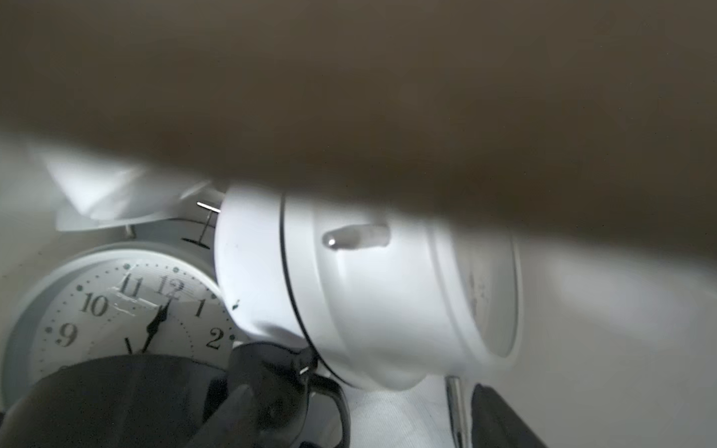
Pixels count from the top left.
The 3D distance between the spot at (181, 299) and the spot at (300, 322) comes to 79 millimeters.
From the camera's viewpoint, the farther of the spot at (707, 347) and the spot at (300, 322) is the spot at (707, 347).
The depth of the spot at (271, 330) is 136 millimeters.
